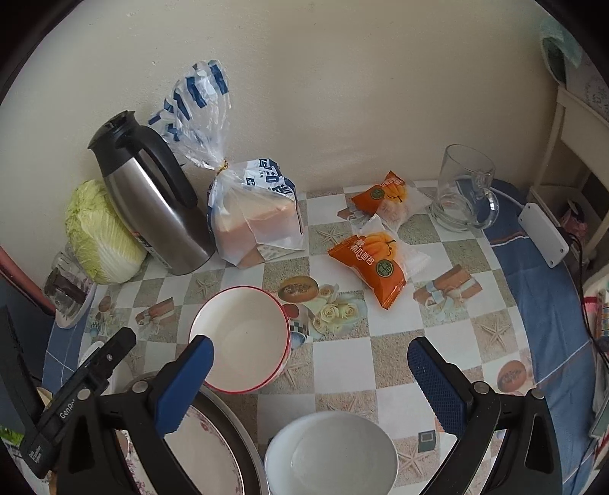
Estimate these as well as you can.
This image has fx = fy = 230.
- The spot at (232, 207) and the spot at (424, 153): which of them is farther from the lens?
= spot at (424, 153)
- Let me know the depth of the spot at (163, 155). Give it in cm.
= 19.7
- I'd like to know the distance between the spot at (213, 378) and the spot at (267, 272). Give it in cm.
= 16.4
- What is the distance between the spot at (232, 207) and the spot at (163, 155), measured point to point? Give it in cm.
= 10.5
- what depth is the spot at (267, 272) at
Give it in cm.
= 32.6
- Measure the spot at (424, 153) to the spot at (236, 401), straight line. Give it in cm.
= 47.3
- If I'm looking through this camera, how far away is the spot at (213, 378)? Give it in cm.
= 21.2
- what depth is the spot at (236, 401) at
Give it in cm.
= 23.2
